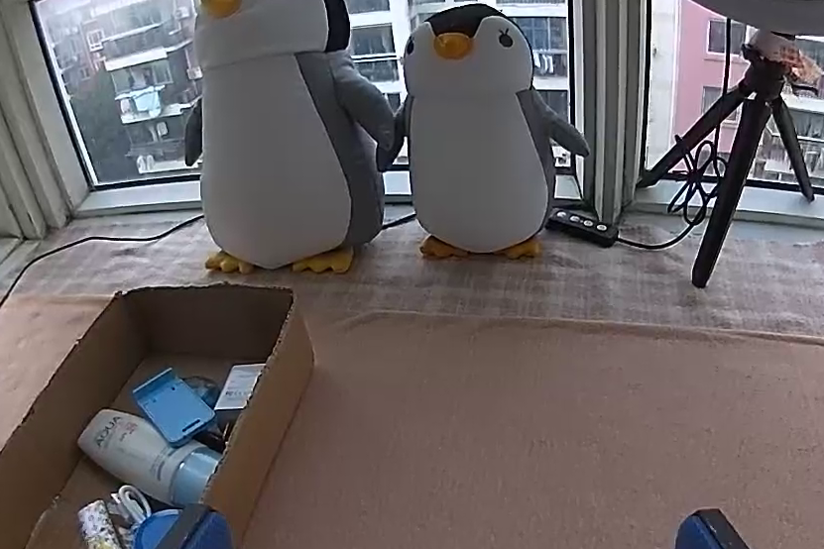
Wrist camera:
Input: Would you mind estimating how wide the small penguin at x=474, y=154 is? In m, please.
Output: 0.132 metres.
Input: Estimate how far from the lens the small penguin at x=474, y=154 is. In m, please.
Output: 0.468 metres.
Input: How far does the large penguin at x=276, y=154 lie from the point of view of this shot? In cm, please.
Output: 48.0 centimetres.
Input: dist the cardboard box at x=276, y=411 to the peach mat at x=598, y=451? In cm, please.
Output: 20.1 centimetres.
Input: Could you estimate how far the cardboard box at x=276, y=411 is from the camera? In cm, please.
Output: 37.2 centimetres.
